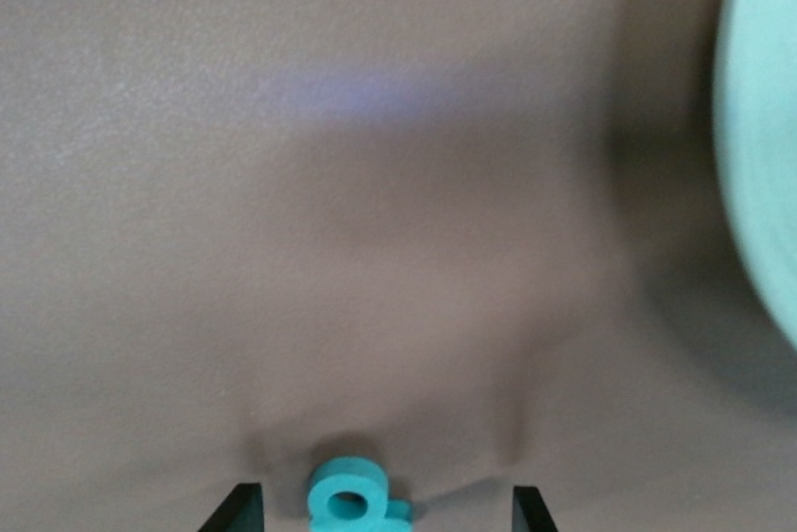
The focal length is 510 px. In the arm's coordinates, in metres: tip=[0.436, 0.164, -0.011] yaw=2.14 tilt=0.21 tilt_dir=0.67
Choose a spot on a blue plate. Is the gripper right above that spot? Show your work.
Blue plate: pixel (781, 46)
Where the gripper would land: (391, 504)
Offset right in the picture: about 0.091 m
Offset up in the picture: about 0.129 m
Picture right, in the arm's axes = (cos(yaw), sin(yaw)) = (cos(2.14), sin(2.14)) = (-0.539, 0.842)
Picture up, in the arm's axes = (-sin(yaw), cos(yaw)) = (-0.842, -0.539)
Move = offset right * picture right + offset up * picture up = 0.091 * (-0.539, 0.842) + 0.129 * (-0.842, -0.539) = (-0.158, 0.007) m
New position = tip + move = (0.436, 0.164) + (-0.158, 0.007) = (0.278, 0.171) m
Length of the move = sqrt((-0.158)^2 + 0.007^2) = 0.158 m
Lined up (within 0.02 m)? 0.158 >= 0.02, so no
